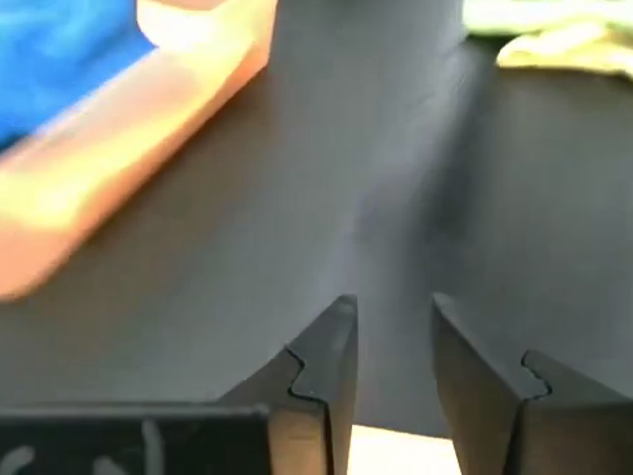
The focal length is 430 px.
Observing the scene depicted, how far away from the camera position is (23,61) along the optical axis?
9.49 inches

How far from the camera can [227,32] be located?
26.3 cm

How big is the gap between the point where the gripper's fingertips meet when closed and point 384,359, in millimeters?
98

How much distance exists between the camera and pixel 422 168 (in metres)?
0.27

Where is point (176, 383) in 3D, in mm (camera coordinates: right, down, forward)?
(-60, 63, 188)

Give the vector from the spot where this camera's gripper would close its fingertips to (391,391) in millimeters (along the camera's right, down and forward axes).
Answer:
(14, 49, 82)

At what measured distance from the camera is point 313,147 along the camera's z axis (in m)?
0.28

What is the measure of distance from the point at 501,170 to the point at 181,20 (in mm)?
238

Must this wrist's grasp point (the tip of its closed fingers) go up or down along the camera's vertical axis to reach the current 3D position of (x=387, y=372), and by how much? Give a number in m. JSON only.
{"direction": "down", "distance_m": 0.042}

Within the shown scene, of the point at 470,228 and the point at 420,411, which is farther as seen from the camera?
the point at 470,228

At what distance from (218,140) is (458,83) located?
0.626ft

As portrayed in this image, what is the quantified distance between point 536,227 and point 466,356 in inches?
8.16

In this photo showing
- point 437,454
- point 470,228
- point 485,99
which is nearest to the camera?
point 437,454

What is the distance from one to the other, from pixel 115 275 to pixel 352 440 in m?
0.14

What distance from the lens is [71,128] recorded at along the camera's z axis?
0.20 metres

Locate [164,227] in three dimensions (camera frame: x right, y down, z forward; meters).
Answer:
(-0.080, -0.005, 0.233)

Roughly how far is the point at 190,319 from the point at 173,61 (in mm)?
137

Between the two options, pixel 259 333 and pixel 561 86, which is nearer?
pixel 259 333

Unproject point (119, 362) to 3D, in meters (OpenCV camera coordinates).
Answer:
(-0.085, 0.054, 0.192)

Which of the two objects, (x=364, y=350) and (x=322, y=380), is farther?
(x=364, y=350)

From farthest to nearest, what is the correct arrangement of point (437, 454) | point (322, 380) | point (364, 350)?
1. point (364, 350)
2. point (437, 454)
3. point (322, 380)

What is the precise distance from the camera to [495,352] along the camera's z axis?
0.07 metres

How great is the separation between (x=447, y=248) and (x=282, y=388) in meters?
0.19

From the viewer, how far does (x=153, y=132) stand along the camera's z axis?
9.60 inches

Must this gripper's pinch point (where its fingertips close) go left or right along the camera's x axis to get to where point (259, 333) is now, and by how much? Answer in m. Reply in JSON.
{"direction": "left", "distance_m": 0.047}

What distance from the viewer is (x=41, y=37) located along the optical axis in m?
0.25

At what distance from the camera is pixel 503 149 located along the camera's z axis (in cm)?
28.8
